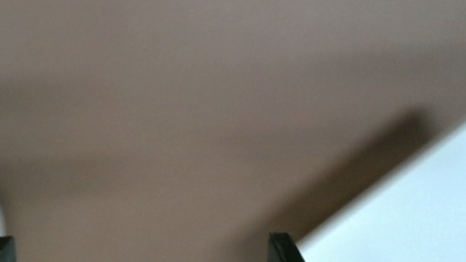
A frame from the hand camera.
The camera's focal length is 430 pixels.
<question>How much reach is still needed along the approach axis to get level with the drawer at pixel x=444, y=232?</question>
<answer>28.3cm</answer>
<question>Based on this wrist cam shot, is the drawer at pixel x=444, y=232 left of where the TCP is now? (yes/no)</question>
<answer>No</answer>
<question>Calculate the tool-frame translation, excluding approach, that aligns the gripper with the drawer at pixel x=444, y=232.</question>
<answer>30.4cm to the right and 12.5cm down</answer>
